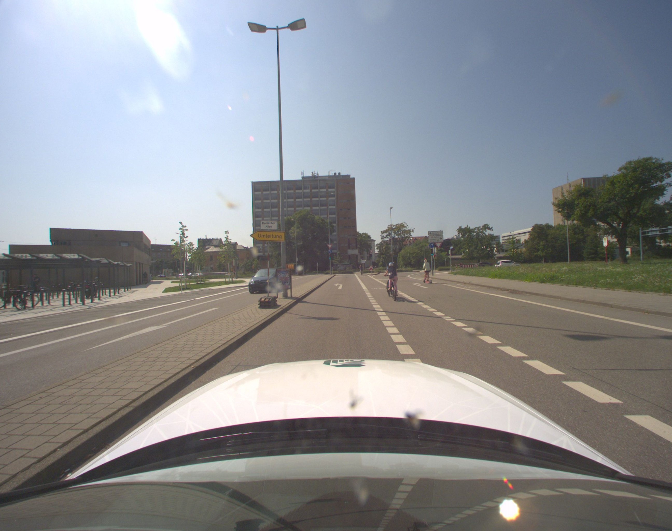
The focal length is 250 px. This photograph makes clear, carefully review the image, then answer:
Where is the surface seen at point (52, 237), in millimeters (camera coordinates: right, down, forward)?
(-36375, -3352, 31756)

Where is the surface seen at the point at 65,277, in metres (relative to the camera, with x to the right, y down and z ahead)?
(-28.39, 1.34, 25.96)

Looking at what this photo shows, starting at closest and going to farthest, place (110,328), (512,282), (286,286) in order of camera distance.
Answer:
(110,328) → (286,286) → (512,282)

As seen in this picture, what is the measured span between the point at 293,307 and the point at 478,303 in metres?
7.03

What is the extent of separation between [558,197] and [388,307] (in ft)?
110

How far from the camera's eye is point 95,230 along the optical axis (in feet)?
111

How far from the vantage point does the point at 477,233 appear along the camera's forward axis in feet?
229

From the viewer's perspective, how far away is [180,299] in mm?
13698

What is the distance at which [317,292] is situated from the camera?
14.3 meters

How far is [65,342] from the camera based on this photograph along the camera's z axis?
554 centimetres

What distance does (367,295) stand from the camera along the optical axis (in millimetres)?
12662

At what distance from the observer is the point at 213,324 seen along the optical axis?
20.1ft

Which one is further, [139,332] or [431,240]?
[431,240]

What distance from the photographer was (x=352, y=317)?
7346 mm

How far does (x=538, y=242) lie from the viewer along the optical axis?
6752 centimetres

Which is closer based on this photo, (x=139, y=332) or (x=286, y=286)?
(x=139, y=332)

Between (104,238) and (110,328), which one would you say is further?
(104,238)

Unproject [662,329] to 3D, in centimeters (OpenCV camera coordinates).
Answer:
(719, 145, 563)

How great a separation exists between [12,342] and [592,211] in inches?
1614

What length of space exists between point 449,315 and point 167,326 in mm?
7804

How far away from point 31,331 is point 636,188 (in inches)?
1668

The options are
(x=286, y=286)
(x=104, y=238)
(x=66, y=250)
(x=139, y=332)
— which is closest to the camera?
(x=139, y=332)

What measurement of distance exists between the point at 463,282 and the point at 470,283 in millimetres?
1068
